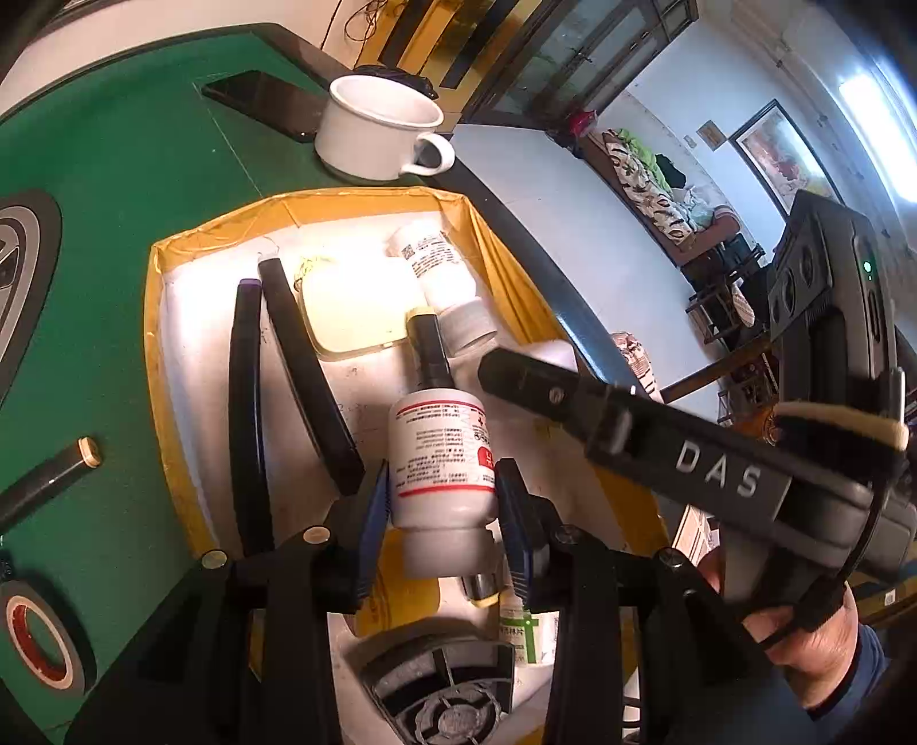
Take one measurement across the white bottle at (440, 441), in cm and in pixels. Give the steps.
True size ≈ 3.1 cm
Endpoints: (389, 444), (489, 440)
Size in the image = √((489 - 389)² + (444 - 440)²) = 100 px
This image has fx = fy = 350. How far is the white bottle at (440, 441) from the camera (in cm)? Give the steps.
Distance = focal length × true size / size in the image = 350 × 3.1 / 100 = 10.8 cm
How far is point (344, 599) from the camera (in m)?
0.064
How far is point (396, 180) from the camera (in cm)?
23.9
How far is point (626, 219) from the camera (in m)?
2.799
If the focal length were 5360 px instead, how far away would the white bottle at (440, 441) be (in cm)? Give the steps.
Distance = focal length × true size / size in the image = 5360 × 3.1 / 100 = 166.2 cm
